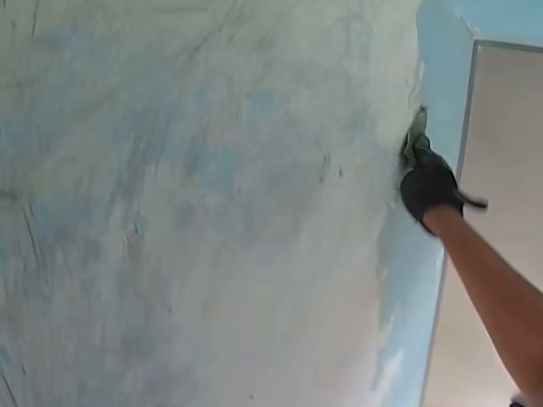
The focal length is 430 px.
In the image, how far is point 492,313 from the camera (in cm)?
39.9

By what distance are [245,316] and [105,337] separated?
13.0 cm

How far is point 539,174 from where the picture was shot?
957mm

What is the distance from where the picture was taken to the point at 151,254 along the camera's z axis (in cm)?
21.9

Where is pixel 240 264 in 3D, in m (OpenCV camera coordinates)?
(-0.022, 0.041, 0.293)

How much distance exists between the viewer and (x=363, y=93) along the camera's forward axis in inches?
16.47

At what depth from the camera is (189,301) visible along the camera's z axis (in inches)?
9.88

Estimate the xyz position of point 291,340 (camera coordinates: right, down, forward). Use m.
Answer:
(0.016, 0.124, 0.378)

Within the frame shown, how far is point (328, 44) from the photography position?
0.340 metres

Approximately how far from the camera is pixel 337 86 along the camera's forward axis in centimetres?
36.8

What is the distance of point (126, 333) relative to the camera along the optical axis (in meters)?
0.207

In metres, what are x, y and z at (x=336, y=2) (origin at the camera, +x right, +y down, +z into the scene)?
(0.046, -0.169, 0.332)

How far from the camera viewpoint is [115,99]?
183mm
